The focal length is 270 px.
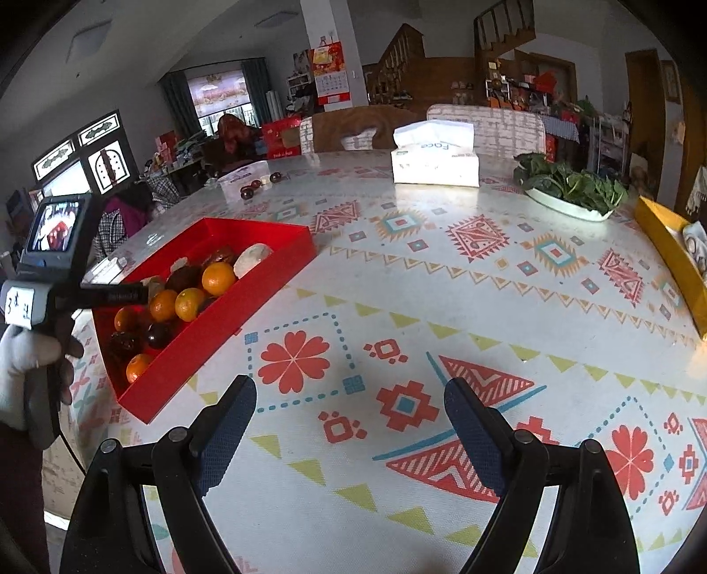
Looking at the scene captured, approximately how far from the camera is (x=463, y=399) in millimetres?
90

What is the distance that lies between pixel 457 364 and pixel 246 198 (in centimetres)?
51.5

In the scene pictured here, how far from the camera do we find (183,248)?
1.167 feet

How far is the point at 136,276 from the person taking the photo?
30.0cm

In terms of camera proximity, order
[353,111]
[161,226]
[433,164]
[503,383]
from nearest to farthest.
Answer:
1. [503,383]
2. [433,164]
3. [161,226]
4. [353,111]

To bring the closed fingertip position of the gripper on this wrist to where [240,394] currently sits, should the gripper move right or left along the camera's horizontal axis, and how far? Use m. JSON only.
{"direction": "left", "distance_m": 0.043}

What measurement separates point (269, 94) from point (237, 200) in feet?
22.293

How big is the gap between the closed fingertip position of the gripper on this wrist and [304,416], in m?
0.047

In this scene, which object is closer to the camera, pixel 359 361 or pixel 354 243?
pixel 359 361

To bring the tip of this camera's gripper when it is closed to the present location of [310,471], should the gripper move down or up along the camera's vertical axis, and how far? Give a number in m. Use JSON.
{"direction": "down", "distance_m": 0.054}

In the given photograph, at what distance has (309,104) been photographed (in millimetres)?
2275

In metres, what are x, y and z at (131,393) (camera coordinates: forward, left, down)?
(0.141, 0.157, 0.064)

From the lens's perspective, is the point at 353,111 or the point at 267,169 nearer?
the point at 267,169

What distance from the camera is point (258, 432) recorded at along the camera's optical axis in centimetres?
14.8

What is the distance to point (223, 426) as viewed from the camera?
3.04 inches

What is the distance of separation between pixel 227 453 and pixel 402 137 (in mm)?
460

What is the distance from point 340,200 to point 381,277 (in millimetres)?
210

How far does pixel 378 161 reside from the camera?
1.802 ft

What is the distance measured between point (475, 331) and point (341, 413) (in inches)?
4.20

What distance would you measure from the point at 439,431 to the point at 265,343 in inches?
5.52

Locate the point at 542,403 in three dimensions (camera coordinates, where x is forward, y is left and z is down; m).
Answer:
(0.125, -0.116, 0.059)

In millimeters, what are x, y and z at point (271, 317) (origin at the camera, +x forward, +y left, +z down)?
(223, 65, 11)

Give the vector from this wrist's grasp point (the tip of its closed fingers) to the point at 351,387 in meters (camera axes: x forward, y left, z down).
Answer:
(0.033, -0.001, 0.015)

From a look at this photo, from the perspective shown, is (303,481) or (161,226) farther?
(161,226)

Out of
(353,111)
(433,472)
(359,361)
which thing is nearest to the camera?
(433,472)

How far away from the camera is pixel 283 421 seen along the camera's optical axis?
151 mm

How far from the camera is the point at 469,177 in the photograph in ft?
1.164
